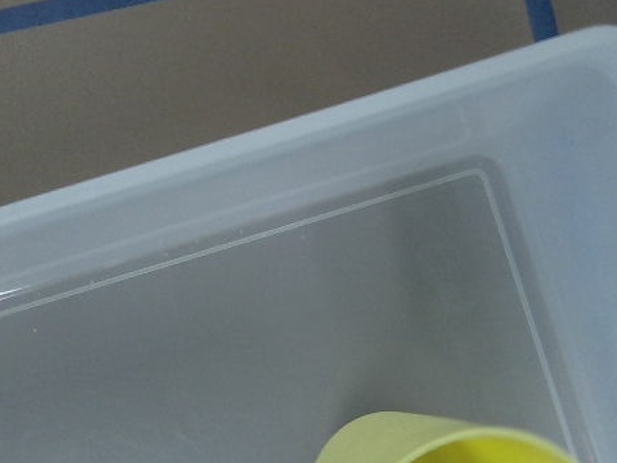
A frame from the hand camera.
The photo places the spot at (539, 141) at a depth of 21.2 centimetres.
The estimated depth of the spot at (54, 427) from the camera is 24.0 centimetres.
The spot at (367, 229) is at a depth of 24.4 centimetres.
A straight line from the spot at (367, 229) to the spot at (54, 427) would be 14.2 centimetres long.
